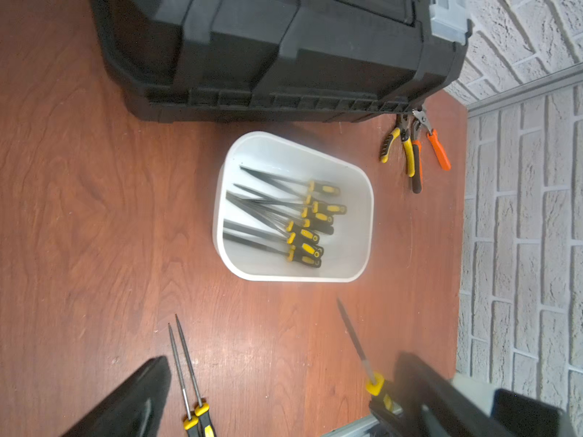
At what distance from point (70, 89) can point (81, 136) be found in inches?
1.74

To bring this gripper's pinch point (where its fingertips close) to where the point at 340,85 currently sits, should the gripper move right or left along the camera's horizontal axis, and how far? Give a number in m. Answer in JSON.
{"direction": "right", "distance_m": 0.058}

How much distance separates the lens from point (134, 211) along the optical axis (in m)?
0.274

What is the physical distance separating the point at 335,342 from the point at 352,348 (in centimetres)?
4.9

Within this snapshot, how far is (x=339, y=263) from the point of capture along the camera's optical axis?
397 millimetres

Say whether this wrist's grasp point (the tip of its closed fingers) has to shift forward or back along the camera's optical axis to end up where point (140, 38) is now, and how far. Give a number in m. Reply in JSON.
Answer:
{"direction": "forward", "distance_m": 0.064}

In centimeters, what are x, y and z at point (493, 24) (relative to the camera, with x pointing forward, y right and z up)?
(51.7, 40.8, 36.6)

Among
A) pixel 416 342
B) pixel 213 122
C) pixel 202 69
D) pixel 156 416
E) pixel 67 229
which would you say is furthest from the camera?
pixel 416 342

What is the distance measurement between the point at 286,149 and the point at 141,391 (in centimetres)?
29.1

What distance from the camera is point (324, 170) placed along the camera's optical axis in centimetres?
39.4

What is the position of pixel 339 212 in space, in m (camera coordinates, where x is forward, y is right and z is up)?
(0.413, 0.079, 0.008)

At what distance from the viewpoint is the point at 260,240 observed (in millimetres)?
356

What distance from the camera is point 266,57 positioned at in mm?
201

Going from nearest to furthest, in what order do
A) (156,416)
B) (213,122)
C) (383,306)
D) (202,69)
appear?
(156,416)
(202,69)
(213,122)
(383,306)

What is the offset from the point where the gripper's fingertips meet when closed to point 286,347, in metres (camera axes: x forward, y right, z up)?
(0.287, -0.005, -0.138)

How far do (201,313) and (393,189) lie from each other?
1.434ft

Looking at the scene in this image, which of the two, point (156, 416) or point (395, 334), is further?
point (395, 334)

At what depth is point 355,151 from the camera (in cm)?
47.5

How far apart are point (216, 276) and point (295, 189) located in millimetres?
171

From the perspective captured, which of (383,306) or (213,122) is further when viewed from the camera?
(383,306)

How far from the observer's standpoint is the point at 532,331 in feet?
2.019

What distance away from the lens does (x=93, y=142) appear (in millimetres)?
255

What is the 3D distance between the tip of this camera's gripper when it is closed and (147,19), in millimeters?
187

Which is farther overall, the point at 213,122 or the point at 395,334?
the point at 395,334

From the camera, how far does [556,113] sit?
24.84 inches

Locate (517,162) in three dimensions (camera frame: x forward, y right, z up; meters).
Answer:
(0.679, 0.606, 0.140)

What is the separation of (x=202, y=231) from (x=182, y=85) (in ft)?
0.551
